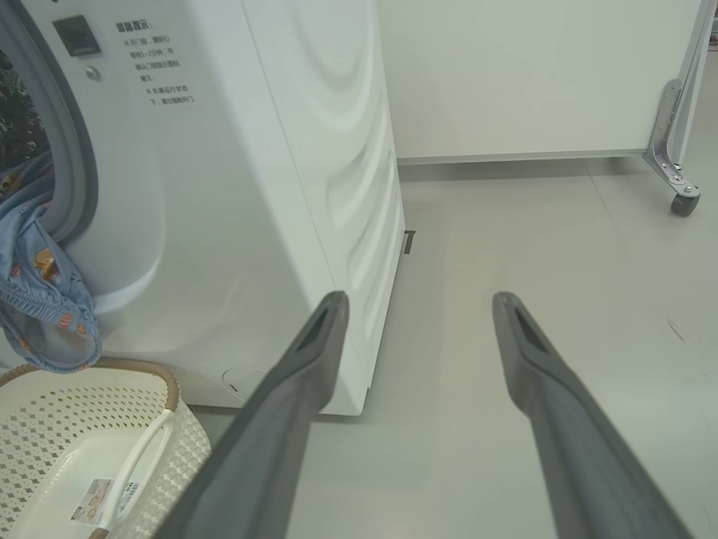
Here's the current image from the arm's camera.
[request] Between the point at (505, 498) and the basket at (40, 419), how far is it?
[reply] 60.7cm
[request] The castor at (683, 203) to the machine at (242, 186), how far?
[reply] 85.8cm
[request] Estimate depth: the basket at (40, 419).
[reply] 52.4cm
